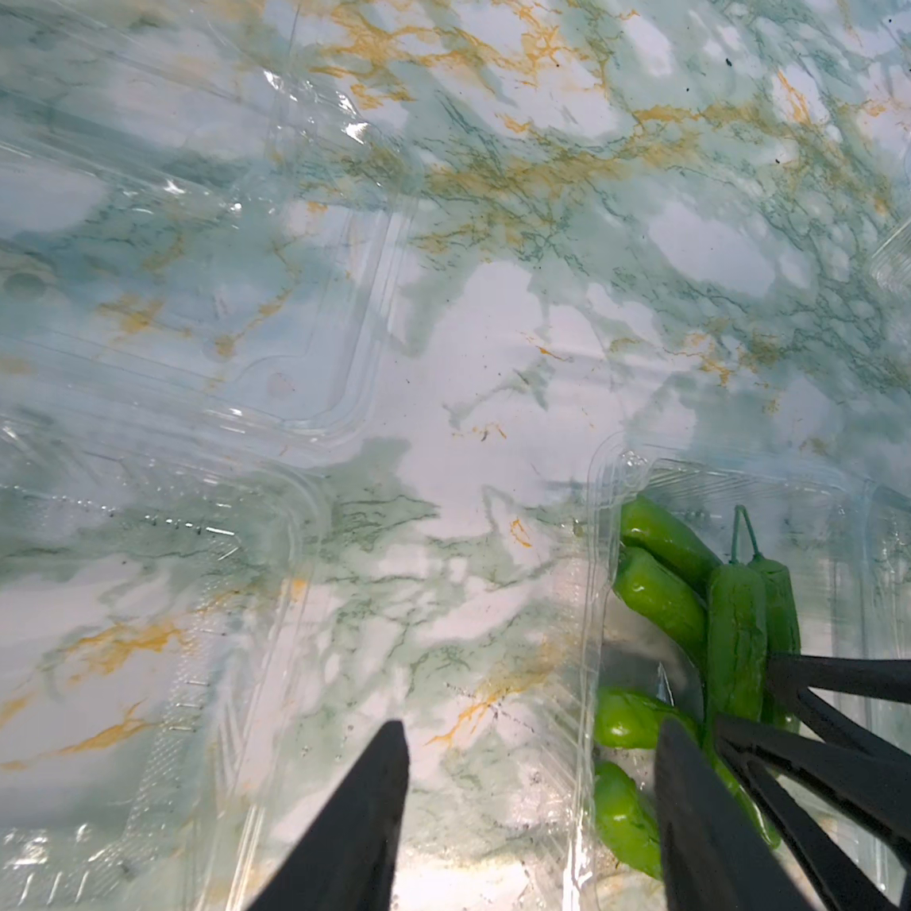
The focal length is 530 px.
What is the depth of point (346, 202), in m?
0.202
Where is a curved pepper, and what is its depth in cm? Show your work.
Pixel: (651, 530)
Opposite edges: (621, 510), (711, 571)
Apparent size = sqrt((711 - 621)^2 + (571 - 510)^2) = 109 px
Physical size: about 4.6 cm
Depth = focal length * physical size / apparent size = 530 * 4.6 / 109 = 22.4 cm
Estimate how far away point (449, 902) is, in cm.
18.7
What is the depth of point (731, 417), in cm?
27.4
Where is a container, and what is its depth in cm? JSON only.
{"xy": [858, 541], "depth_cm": 30.4}
